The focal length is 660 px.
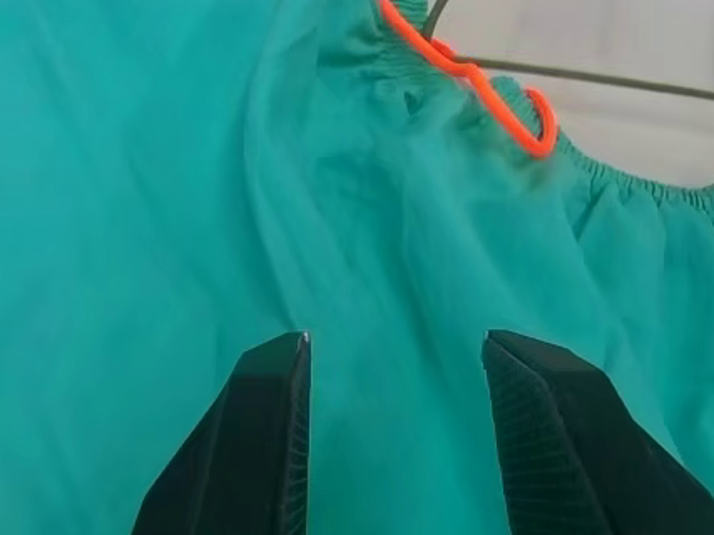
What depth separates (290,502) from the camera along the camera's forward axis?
0.07m

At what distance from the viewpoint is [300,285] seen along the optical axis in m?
0.18

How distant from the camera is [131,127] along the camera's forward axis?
0.694ft

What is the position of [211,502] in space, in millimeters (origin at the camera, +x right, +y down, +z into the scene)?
(-15, 24, 64)

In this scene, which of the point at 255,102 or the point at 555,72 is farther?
the point at 555,72

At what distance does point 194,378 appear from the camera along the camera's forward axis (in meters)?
0.16

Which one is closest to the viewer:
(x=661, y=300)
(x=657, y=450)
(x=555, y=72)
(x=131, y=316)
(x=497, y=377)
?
(x=657, y=450)

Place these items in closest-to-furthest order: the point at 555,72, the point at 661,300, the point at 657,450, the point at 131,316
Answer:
the point at 657,450 → the point at 131,316 → the point at 661,300 → the point at 555,72

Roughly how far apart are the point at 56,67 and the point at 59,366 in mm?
122

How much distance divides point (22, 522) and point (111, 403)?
0.103ft

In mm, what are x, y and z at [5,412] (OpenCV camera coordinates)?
(-80, 33, 146)

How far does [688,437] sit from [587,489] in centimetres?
16.0

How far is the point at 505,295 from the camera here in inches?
7.46

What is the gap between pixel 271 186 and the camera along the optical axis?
0.659 ft

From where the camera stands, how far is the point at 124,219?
0.19 m

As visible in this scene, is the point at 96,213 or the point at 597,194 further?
the point at 597,194

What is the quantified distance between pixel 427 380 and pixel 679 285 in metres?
0.12

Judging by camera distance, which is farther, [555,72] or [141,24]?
[555,72]

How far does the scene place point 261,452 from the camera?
6.9cm

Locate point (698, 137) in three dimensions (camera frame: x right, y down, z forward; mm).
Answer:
(165, -63, 322)

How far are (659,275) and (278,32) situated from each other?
158 millimetres

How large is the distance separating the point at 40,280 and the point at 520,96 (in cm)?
19.2

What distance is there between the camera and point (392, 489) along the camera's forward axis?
0.498 ft
